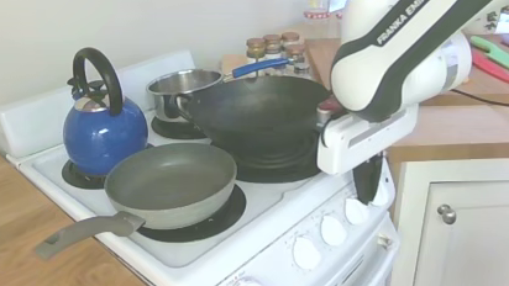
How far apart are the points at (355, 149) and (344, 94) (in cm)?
16.7
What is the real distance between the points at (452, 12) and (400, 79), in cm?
9.5
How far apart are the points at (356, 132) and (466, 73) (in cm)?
16.7
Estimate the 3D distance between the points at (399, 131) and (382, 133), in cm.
4.5
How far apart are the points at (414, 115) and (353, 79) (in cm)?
27.7
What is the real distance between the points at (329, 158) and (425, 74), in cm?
19.3
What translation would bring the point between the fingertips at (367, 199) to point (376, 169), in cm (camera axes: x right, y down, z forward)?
0.3, -5.3, -3.0
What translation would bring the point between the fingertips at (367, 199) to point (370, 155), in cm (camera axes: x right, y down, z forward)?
-1.8, -7.9, -6.2
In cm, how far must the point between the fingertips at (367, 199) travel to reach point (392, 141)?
11.0
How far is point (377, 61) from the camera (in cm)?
52.9
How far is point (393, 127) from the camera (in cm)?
74.7
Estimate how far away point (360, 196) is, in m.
0.795
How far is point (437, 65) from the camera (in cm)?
56.0
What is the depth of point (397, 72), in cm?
51.4
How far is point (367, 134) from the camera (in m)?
0.718
